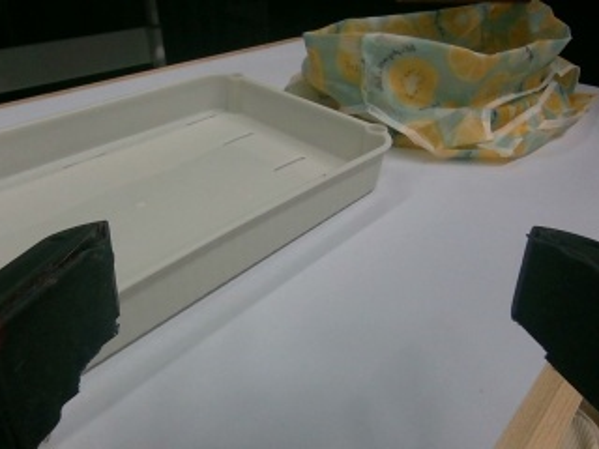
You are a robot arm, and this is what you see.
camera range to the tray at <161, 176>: 306 mm
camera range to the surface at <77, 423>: 159 mm
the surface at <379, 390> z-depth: 181 mm
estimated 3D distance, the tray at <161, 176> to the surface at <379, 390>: 218 mm
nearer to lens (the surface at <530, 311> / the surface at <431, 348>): the surface at <530, 311>
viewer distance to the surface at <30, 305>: 58 mm
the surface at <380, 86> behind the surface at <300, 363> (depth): 156 mm
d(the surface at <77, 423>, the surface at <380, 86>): 313 mm
